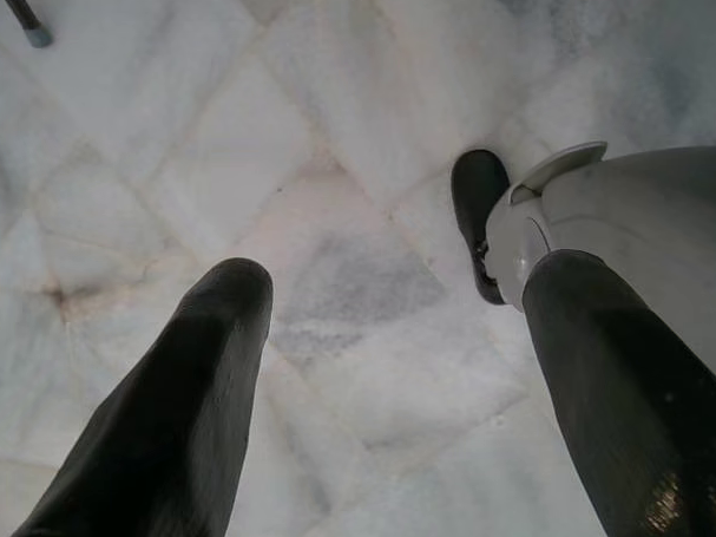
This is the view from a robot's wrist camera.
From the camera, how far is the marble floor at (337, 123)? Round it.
23 inches
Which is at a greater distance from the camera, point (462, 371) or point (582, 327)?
point (462, 371)
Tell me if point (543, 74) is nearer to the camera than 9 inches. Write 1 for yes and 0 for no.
0
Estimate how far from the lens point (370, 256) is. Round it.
24 inches
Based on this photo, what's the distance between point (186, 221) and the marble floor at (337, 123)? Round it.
9 inches
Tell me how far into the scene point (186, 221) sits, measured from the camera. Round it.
25 inches
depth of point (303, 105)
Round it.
23 inches
